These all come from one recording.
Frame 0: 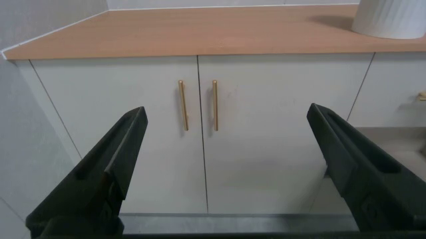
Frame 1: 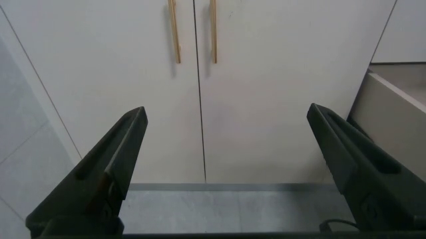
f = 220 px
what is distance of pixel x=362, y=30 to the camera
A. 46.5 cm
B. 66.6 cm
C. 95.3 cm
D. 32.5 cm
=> A
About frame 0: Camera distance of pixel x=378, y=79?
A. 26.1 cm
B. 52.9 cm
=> B
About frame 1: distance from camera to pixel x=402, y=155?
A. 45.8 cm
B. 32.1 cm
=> A
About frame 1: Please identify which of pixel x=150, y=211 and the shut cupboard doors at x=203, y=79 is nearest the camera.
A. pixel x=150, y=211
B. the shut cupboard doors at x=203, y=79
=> B
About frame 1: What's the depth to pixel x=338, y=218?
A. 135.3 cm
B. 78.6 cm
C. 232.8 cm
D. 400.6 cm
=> B
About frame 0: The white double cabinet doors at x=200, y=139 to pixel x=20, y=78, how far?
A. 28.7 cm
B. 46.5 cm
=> B
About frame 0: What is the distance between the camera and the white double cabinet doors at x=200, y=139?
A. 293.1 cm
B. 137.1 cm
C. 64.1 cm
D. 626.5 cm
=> C
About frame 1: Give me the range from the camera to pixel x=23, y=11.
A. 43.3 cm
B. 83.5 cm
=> A
